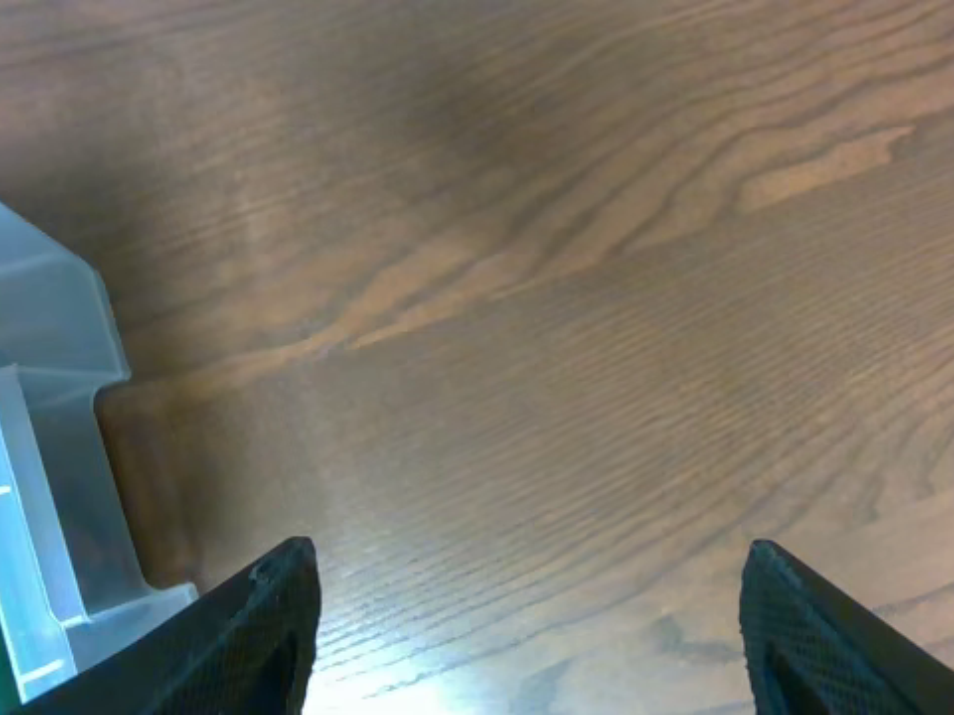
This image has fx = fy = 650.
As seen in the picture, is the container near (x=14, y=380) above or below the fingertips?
above
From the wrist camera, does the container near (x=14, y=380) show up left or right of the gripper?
left
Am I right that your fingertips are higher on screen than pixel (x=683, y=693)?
yes
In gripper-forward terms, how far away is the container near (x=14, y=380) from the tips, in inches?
4.1 inches
